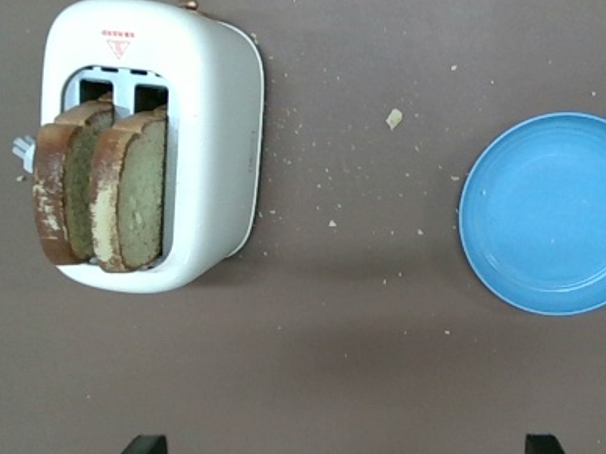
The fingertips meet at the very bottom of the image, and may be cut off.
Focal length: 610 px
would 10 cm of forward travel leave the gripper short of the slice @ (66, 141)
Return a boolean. true
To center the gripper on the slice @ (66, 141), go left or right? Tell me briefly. Left, that's it.
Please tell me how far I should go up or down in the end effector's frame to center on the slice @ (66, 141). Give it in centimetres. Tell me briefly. 9.2 cm up in the tool frame.
